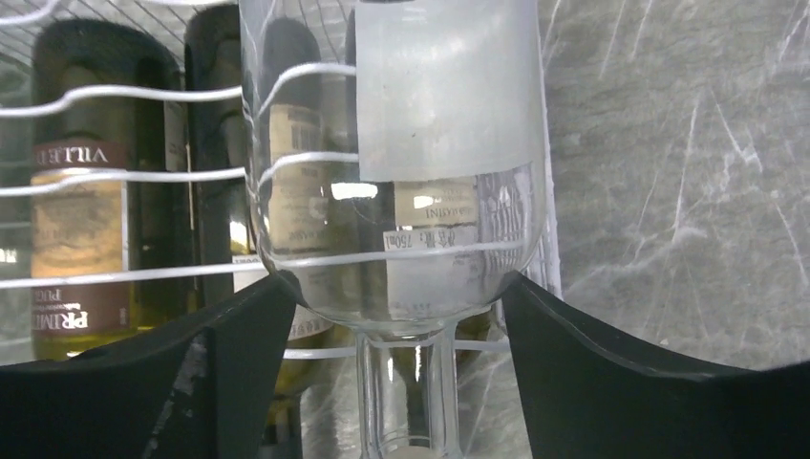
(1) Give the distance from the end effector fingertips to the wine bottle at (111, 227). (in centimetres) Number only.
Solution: 16.9
